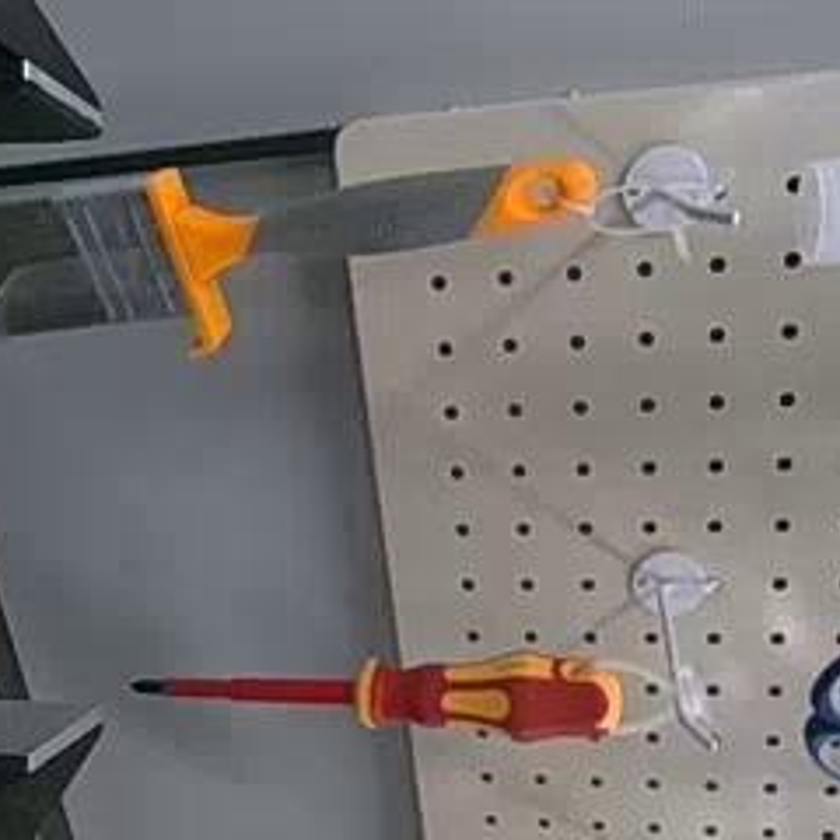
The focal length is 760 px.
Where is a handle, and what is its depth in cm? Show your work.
Pixel: (526, 694)
Opposite edges: (358, 696), (621, 696)
Span in the image = 621 − 358 = 263 px
Physical span ≈ 9.8 cm
Depth = focal length × physical span ÷ span in the image = 760 × 9.8 ÷ 263 = 28.3 cm
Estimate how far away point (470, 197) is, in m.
0.235
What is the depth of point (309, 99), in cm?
33.4
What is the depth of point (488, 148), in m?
0.306
